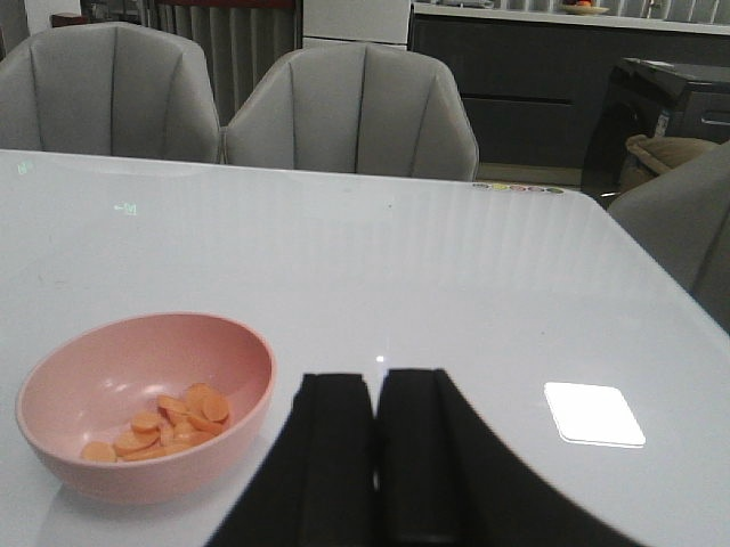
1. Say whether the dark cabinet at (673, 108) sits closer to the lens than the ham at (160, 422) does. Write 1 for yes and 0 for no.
0
